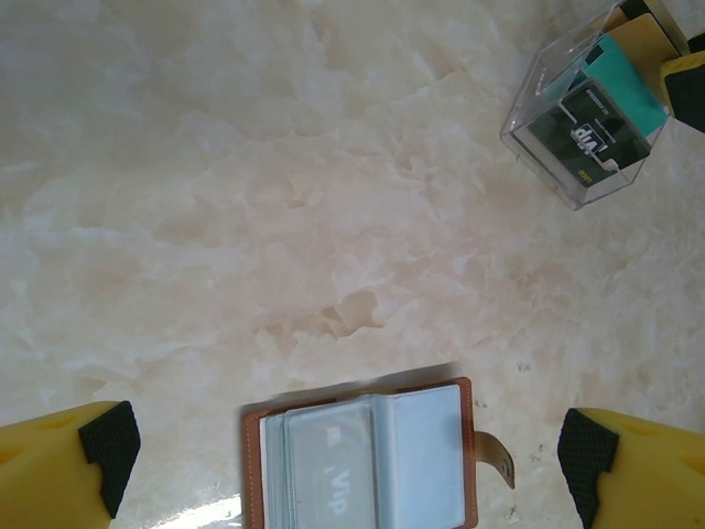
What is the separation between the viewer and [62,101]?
0.686 ft

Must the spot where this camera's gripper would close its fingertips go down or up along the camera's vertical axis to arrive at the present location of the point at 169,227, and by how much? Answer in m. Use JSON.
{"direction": "up", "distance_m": 0.056}

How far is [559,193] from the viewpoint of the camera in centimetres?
37.3

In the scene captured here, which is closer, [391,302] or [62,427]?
[62,427]

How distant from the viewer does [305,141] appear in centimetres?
26.7

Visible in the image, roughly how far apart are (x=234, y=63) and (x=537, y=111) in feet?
0.746

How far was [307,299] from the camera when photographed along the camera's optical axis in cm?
26.4

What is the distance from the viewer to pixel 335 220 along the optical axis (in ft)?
0.900

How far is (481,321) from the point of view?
0.327m

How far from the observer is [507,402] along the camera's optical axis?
1.103 feet

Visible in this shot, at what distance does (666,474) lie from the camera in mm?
64

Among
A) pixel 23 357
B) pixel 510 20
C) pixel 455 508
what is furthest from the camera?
pixel 510 20

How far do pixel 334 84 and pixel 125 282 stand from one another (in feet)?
0.570

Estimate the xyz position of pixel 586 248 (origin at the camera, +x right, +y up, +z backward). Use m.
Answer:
(0.218, 0.018, -0.388)

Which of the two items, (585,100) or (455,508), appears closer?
(455,508)

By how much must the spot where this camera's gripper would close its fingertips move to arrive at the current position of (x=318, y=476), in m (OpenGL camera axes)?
(-0.016, -0.086, -0.156)

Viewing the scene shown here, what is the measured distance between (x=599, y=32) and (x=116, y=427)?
388 mm

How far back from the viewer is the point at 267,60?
0.258 m

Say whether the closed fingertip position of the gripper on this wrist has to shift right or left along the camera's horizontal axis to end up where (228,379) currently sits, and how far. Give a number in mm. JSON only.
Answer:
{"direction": "left", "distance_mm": 66}

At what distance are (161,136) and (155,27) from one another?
5.9cm

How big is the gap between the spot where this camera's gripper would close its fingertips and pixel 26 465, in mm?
57

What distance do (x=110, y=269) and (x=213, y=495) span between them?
0.132m

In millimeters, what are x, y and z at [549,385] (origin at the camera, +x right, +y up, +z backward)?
(170, -97, -359)

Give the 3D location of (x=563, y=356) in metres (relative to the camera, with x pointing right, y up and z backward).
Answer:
(0.187, -0.075, -0.368)

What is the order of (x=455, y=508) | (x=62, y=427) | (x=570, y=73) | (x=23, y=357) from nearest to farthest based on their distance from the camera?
(x=62, y=427) < (x=23, y=357) < (x=455, y=508) < (x=570, y=73)

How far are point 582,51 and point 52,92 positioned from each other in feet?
1.138

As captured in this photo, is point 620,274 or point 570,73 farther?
point 620,274
